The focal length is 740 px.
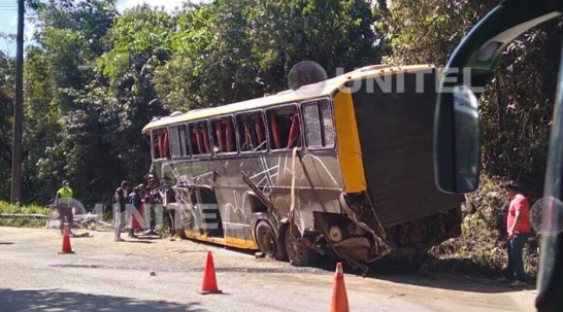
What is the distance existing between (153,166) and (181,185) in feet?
7.65

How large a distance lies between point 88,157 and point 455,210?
1888 cm

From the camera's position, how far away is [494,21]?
91.3 inches

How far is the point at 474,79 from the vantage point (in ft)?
8.14

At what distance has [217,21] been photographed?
2055 centimetres

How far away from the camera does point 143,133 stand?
20279mm

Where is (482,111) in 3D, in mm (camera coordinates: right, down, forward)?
(3809, -842, 13935)

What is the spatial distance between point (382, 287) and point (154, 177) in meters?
10.7

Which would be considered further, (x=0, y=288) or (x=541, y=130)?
(x=541, y=130)

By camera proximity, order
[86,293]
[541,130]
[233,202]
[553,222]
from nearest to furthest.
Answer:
[553,222] < [86,293] < [541,130] < [233,202]

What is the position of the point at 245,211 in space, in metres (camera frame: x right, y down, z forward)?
(-0.72, 1.13, 15.03)

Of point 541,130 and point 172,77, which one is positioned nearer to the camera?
point 541,130

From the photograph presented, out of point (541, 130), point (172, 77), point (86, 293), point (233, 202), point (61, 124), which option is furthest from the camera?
point (61, 124)

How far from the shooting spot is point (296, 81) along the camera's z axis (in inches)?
537

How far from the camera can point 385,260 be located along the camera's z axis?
1341 cm

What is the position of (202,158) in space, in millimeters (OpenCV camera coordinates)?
(-1752, 46, 16404)

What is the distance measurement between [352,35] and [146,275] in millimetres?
9806

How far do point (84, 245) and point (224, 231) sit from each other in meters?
4.08

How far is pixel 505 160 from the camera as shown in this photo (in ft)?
44.3

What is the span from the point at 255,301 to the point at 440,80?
24.9 ft

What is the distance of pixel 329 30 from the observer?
19233mm

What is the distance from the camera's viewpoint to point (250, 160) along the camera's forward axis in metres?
14.3

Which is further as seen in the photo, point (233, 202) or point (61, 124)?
point (61, 124)
